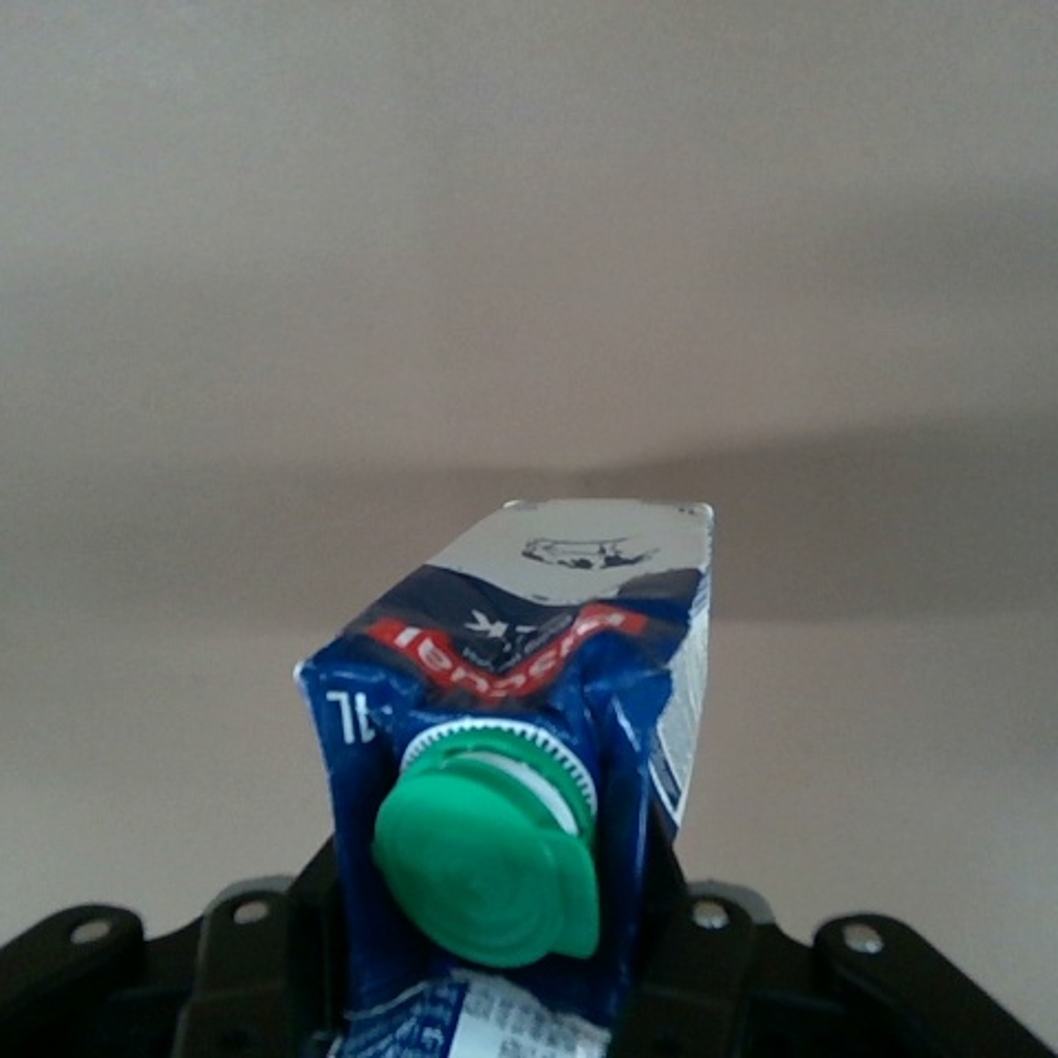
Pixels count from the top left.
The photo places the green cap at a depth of 0.116 m.
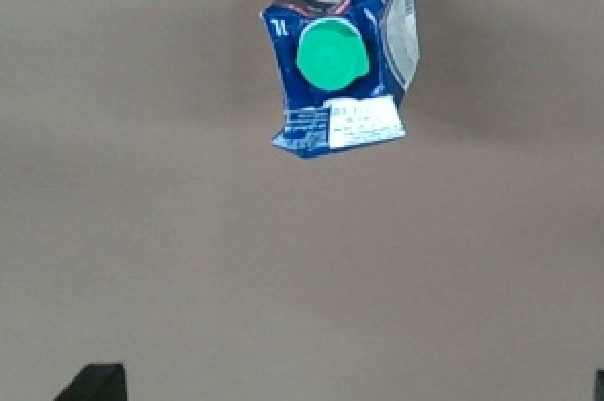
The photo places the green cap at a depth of 0.400 m.
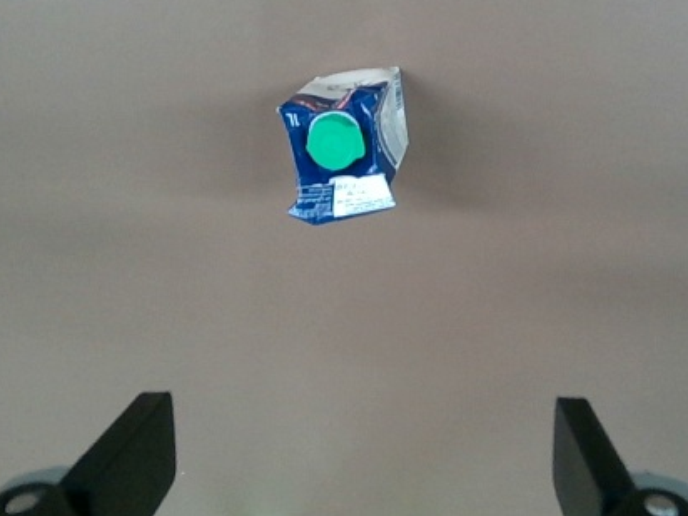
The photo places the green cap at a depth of 0.405 m.
